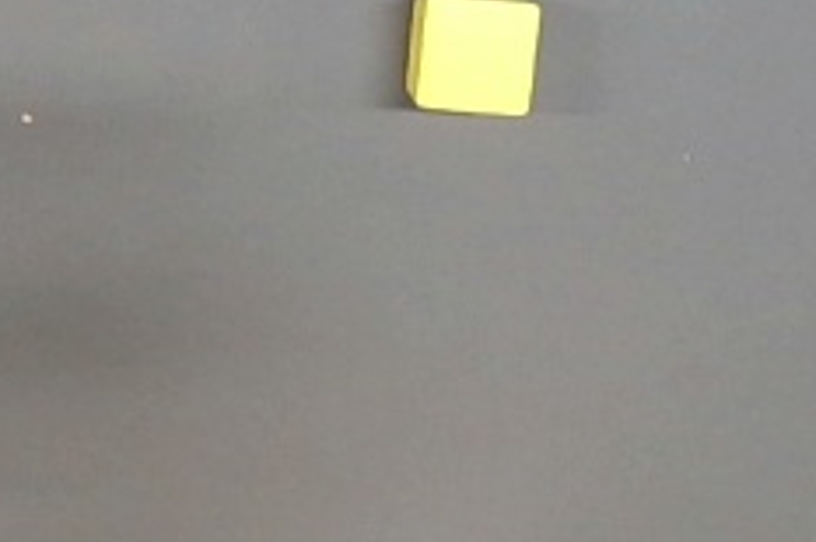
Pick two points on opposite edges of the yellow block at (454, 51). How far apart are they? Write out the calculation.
Actual size ~ 5.5 cm
Endpoints: (409, 47), (535, 58)
Apparent size = sqrt((535 - 409)**2 + (58 - 47)**2) = 126 px
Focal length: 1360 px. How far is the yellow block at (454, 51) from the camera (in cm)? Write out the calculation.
Depth = focal length * actual size / apparent size = 1360 * 5.5 / 126 = 59.4 cm
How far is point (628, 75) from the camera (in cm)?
63.8
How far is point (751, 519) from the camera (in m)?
0.682
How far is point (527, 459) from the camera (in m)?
0.676
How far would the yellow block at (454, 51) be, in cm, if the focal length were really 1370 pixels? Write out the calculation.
Depth = focal length * actual size / apparent size = 1370 * 5.5 / 126 = 59.8 cm
